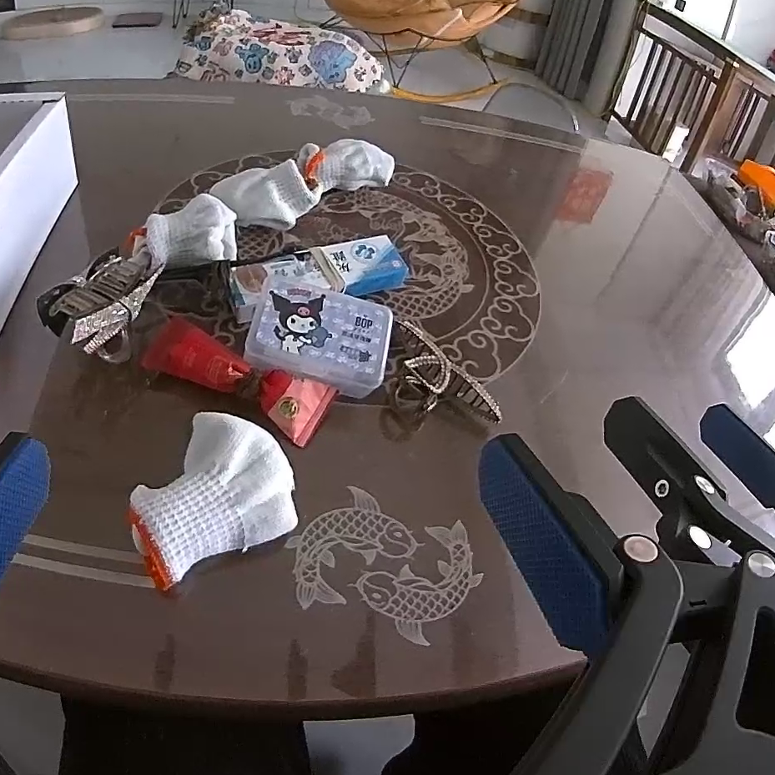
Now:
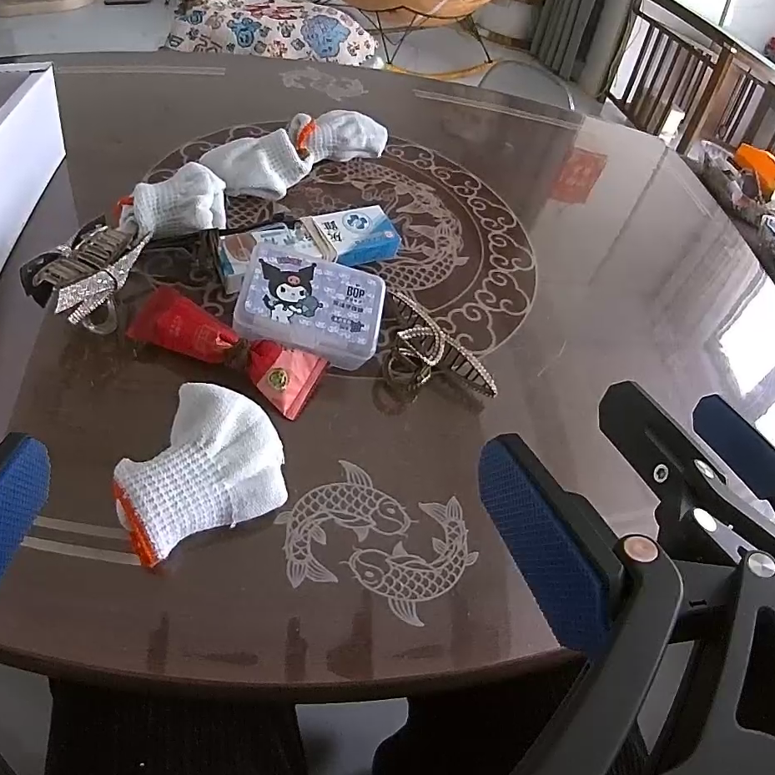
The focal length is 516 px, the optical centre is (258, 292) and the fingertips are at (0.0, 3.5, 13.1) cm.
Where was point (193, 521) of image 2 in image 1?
[206, 546]
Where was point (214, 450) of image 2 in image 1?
[227, 477]
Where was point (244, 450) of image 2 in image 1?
[256, 477]
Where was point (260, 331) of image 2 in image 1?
[271, 361]
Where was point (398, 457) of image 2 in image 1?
[404, 483]
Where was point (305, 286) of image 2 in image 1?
[315, 317]
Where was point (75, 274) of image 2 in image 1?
[90, 305]
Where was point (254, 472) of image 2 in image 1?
[265, 498]
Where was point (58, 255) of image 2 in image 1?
[73, 286]
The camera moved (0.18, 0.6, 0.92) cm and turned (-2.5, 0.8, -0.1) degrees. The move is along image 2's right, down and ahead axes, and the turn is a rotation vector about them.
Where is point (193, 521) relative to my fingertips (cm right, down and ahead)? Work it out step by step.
In image 1: (206, 546)
Lens distortion: too large to triangulate
Depth by eye ≈ 23.5 cm
Right of the camera ≈ -3.2 cm
Down from the camera ≈ 11.3 cm
From the fingertips = (right, down, depth) − fingertips = (-3.2, 11.3, 23.5) − (0.0, 3.5, 13.1) = (-3.2, 7.8, 10.4) cm
Would the fingertips close on that exact spot? no
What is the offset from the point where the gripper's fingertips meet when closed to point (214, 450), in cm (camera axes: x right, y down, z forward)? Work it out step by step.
In image 1: (227, 477)
Lens distortion: small
With the camera's turn undone = (227, 477) rotated by (2.5, -0.8, 0.1) degrees = (220, 452)
Disparity in x = 220 − 214 = 6 px, too small to triangulate
Depth by eye ≈ 25.3 cm
Right of the camera ≈ -2.2 cm
Down from the camera ≈ 8.0 cm
From the fingertips = (right, down, depth) − fingertips = (-2.2, 8.0, 25.3) − (0.0, 3.5, 13.1) = (-2.2, 4.5, 12.2) cm
Would the fingertips close on that exact spot? no
